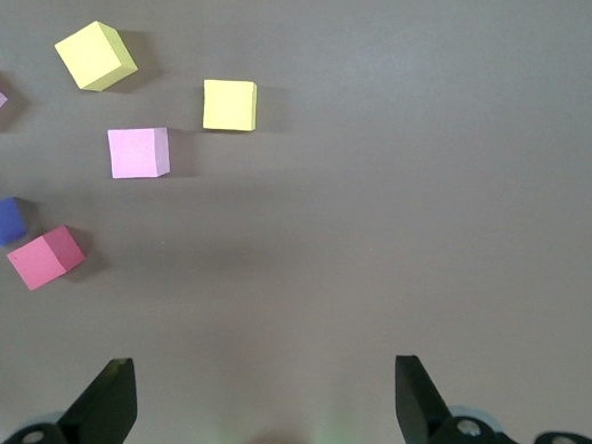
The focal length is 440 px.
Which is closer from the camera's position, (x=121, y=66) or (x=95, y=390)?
(x=95, y=390)

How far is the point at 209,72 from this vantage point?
59.4 cm

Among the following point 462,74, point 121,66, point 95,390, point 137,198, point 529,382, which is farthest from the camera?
point 529,382

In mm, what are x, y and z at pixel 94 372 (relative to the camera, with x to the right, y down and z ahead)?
(-321, 239, 705)

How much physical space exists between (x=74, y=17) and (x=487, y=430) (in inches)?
26.32

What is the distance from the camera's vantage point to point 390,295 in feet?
2.193

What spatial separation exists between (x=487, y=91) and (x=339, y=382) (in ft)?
1.593

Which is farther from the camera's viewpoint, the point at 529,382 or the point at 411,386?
the point at 529,382

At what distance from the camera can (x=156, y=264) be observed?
66.1 cm

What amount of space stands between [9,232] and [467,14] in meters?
0.692

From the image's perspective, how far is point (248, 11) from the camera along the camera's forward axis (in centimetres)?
57.4

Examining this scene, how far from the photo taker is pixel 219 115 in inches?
21.64

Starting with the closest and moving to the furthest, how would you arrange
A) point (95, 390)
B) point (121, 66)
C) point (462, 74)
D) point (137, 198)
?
point (95, 390) → point (121, 66) → point (462, 74) → point (137, 198)

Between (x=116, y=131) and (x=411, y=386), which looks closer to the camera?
(x=411, y=386)

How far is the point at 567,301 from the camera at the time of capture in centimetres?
66.8

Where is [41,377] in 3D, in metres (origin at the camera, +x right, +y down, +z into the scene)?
(-0.406, 0.248, 0.708)

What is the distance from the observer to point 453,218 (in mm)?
639

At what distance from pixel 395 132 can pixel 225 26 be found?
0.272m

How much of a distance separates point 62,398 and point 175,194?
1.285ft

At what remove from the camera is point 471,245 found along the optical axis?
2.128ft

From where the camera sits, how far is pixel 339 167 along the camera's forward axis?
623 mm

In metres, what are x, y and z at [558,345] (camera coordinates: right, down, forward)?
(0.405, 0.190, 0.685)

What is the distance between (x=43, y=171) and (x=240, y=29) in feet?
1.138
